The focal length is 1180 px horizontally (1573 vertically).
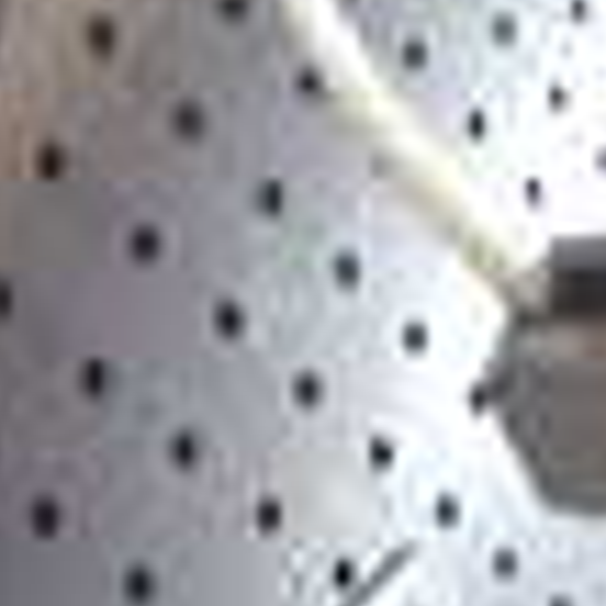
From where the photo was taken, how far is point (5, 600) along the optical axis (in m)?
0.229

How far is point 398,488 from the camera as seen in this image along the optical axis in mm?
291

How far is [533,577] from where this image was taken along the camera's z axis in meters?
0.320

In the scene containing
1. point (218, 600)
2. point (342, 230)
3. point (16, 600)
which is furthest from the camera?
point (342, 230)

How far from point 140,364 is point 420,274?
8.2 cm

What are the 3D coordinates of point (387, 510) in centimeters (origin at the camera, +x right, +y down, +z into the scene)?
(2.1, 3.8, 28.9)

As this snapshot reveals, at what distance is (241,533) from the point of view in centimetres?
26.4

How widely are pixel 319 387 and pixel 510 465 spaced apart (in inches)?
2.58

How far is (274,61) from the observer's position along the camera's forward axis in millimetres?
274

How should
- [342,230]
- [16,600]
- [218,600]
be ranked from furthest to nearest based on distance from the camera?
[342,230], [218,600], [16,600]

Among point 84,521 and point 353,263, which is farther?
point 353,263

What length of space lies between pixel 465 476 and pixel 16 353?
4.96 inches

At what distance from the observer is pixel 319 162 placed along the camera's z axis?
28.1cm

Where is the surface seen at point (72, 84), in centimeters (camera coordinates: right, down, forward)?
(-4.8, -3.5, 24.3)

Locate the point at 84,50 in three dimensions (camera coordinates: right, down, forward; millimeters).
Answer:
(-46, -40, 245)

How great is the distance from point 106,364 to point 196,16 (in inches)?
2.47

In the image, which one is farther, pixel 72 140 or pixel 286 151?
pixel 286 151

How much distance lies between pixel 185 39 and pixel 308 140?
3.7 cm

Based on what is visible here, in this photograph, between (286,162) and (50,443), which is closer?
(50,443)

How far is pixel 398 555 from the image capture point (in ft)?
0.956

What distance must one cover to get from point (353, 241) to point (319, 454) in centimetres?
4.0

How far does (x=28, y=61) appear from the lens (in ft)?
0.777

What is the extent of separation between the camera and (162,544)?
25.1 centimetres
